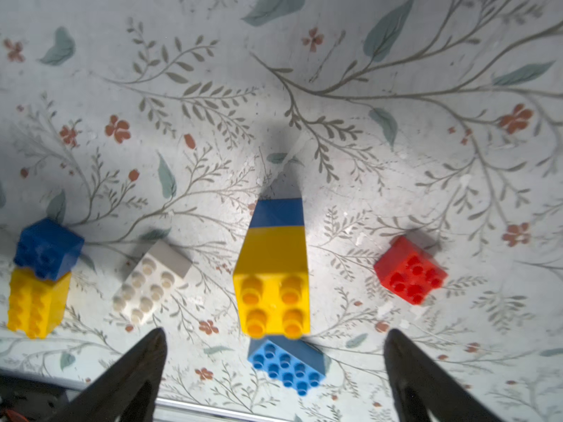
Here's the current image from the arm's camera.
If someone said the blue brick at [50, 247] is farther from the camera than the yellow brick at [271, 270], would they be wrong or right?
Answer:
right
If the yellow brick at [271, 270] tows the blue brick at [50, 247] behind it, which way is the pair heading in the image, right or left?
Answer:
right
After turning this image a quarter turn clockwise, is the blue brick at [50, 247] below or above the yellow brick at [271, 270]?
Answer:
above
